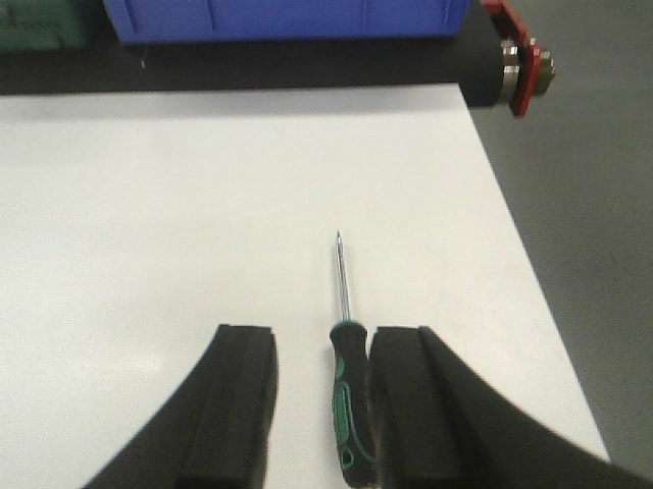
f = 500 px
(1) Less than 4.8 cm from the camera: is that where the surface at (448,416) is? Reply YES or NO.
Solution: NO
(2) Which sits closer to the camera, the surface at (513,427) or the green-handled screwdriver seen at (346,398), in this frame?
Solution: the surface at (513,427)
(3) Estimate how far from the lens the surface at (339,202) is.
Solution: 48.7 cm
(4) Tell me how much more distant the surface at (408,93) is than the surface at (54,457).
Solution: 31.1 cm
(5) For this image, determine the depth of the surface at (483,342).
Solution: 36.6 cm
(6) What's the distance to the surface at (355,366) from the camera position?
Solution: 30.9 cm
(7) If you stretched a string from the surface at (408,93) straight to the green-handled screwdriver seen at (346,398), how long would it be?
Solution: 43.7 cm
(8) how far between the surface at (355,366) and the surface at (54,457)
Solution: 19.5 cm
